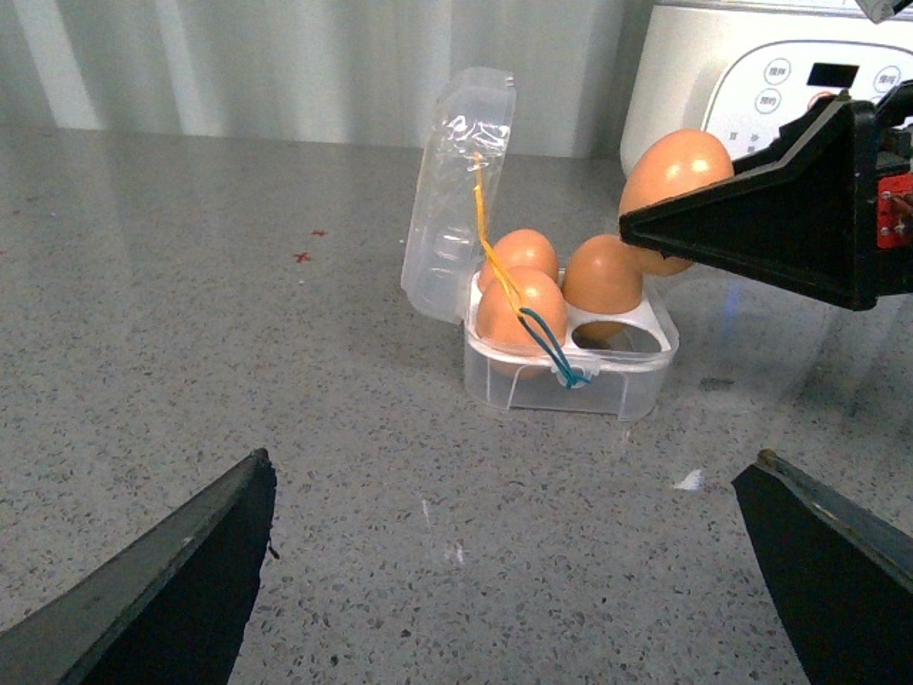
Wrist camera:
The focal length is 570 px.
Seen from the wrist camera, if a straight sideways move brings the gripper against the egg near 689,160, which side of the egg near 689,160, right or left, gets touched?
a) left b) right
a)
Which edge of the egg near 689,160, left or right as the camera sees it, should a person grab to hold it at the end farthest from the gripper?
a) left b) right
b)
